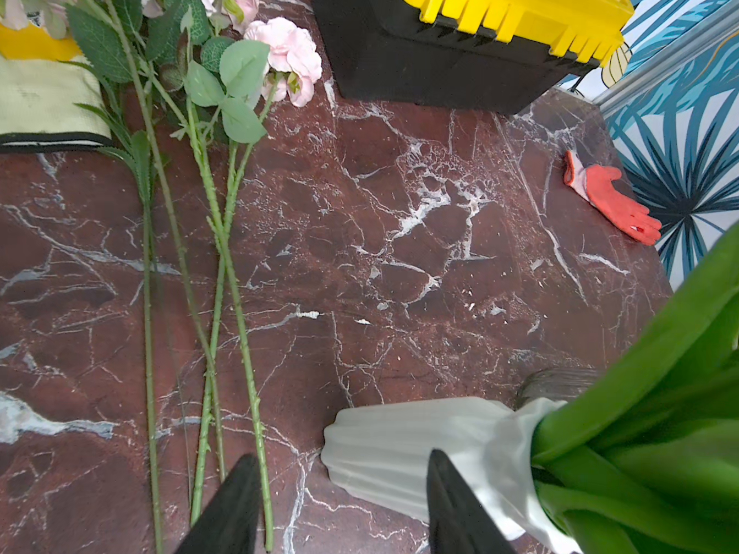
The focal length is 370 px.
farther object (the yellow glove located at 31,93 | the spot at 610,299) = spot at 610,299
sensor-to-spot at 679,26 distance (cm) = 69
distance camera to the spot at 541,121 (cm) = 65
distance camera to the spot at 590,66 (cm) = 48
sensor-to-spot at 714,325 distance (cm) = 12
dist the spot at 622,237 to the yellow glove located at 31,93 (cm) = 79
the spot at 622,237 depth (cm) = 66
